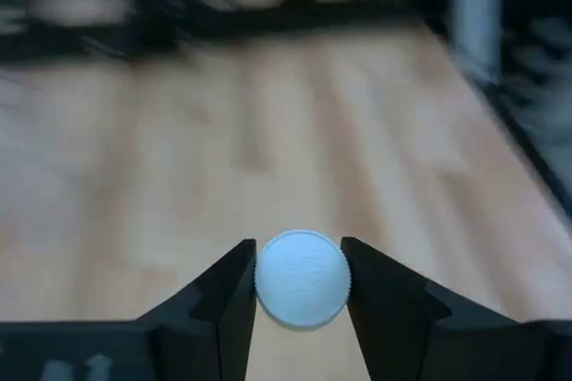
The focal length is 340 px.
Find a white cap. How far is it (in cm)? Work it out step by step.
Position in the image: (301, 265)
Edges: (302, 230), (302, 328)
Apparent span = 328 - 230 = 98 px
Real span ≈ 2.6 cm
Distance from the camera = focal length * real span / apparent span = 340 * 2.6 / 98 = 9.0 cm
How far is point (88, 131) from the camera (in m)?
0.35
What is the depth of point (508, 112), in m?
0.33
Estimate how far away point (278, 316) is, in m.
0.09
